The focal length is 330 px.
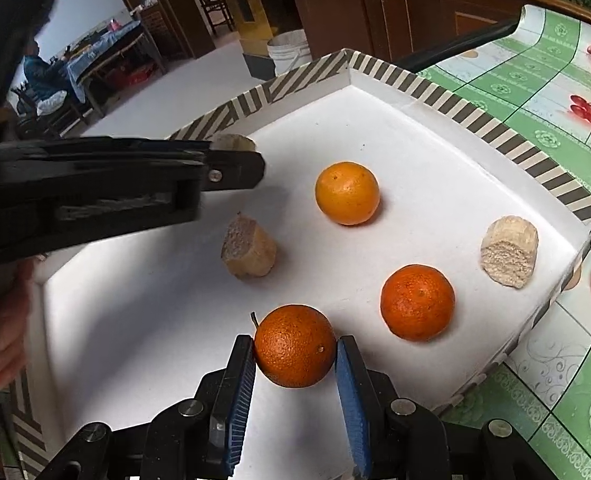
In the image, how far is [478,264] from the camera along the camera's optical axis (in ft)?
0.483

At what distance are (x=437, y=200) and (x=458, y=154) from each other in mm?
46

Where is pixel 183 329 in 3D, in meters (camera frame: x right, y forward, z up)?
(-0.061, 0.165, -0.049)

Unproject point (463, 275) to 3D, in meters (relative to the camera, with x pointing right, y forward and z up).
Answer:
(0.084, 0.146, -0.017)

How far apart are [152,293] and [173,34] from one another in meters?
3.773

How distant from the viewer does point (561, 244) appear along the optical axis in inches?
5.48

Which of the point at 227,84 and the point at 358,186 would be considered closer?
the point at 358,186

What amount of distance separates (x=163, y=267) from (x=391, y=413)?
0.166 m

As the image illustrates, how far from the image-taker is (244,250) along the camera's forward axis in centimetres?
16.2

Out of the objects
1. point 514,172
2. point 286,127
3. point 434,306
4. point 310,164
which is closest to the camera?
point 434,306

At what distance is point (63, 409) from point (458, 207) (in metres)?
0.276

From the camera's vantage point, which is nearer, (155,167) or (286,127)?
(155,167)

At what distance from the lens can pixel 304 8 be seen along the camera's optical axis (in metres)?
1.247

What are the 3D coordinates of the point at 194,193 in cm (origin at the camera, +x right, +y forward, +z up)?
(-2.9, 9.0, 1.4)

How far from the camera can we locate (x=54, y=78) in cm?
242.9

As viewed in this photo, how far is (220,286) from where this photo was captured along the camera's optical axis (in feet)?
0.578

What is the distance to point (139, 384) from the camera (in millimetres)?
152

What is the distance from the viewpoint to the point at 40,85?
238.2cm

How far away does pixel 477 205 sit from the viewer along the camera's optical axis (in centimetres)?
16.7

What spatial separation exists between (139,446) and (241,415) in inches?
1.18

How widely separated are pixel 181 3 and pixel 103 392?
12.417 ft

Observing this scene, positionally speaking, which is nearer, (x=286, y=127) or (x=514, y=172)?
(x=514, y=172)

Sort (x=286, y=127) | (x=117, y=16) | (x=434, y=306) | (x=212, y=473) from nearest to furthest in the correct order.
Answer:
(x=212, y=473)
(x=434, y=306)
(x=286, y=127)
(x=117, y=16)
